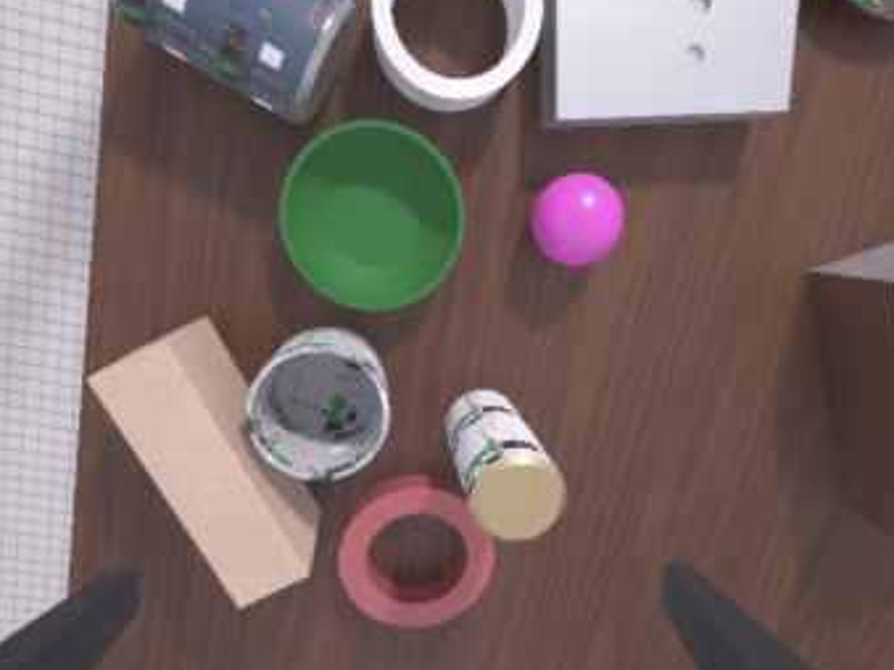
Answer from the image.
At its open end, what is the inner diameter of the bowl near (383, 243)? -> ~4 inches
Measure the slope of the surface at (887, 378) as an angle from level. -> ~90°
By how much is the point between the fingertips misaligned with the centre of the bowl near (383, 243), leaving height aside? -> ~3 inches
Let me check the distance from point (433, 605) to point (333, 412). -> ~7 inches
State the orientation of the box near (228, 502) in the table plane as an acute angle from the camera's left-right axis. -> ~65°
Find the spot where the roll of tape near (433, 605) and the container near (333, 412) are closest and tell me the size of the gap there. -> ~2 inches
